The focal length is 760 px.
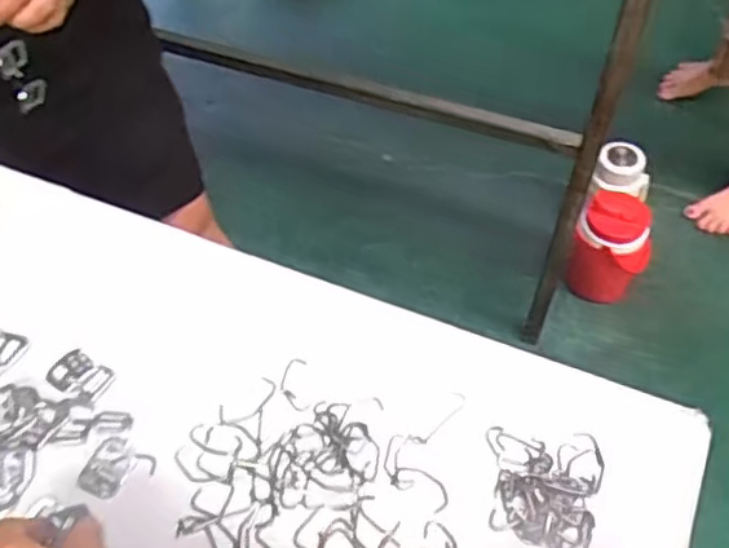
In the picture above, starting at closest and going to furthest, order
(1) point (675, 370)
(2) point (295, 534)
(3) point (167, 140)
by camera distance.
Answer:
(2) point (295, 534), (3) point (167, 140), (1) point (675, 370)

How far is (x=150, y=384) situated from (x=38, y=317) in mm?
103

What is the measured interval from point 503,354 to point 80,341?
0.947 ft

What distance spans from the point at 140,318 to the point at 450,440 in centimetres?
23.2

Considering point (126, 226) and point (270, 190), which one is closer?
point (126, 226)

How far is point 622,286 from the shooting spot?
1.425 meters

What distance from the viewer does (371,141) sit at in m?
1.713

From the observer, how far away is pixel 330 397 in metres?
0.496

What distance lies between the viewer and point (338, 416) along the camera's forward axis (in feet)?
1.597

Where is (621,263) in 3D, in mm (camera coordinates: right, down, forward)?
(458, -20, 1366)

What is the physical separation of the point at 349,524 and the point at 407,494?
0.127ft

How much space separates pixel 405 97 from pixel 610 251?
1.488 ft

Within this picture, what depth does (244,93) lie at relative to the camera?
1.681 m

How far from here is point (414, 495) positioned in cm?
45.5

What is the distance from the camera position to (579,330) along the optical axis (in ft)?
4.738

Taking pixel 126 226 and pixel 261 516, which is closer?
pixel 261 516

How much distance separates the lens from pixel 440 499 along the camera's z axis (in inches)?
17.84

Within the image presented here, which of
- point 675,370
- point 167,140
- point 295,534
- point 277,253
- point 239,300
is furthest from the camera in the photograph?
point 277,253

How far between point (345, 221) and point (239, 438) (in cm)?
118.6

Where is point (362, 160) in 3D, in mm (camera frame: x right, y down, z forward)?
(-4, -256, 1731)

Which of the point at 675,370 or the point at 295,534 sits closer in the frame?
the point at 295,534

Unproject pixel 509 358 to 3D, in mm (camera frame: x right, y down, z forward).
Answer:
(97, 57, 512)

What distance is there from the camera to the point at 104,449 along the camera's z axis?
0.474 metres
